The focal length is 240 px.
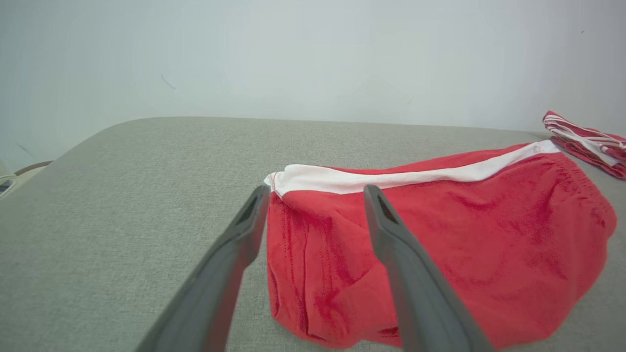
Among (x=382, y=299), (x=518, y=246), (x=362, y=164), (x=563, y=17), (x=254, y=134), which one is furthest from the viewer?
(x=563, y=17)

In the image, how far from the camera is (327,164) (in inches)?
10.99

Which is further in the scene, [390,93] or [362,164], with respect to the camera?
[390,93]

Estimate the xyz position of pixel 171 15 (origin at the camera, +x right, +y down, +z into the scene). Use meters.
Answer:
(-0.265, -0.295, 0.448)

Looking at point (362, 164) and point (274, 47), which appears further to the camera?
point (274, 47)

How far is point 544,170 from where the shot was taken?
0.204 m

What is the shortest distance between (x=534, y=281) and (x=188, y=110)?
2.034 ft

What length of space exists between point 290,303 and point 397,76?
52.0cm

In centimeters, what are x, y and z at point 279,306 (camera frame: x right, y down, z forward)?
(-1.9, 8.4, 14.4)

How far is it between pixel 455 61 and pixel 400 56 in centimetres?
12.6

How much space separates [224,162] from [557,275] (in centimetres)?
31.1

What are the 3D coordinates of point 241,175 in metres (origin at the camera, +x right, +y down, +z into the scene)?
(-0.074, 0.008, 0.258)

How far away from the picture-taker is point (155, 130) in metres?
0.358

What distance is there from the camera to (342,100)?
1.797 ft

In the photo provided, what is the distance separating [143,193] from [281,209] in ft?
0.472

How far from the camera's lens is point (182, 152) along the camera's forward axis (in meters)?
0.297

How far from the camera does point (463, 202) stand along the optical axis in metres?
0.210

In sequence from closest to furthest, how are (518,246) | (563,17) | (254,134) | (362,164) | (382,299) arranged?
(382,299), (518,246), (362,164), (254,134), (563,17)

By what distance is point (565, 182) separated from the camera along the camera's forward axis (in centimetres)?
19.2

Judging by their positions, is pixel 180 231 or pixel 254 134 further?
pixel 254 134

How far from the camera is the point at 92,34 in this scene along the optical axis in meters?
0.457

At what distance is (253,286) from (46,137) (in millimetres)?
746

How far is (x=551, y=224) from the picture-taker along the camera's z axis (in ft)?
0.583
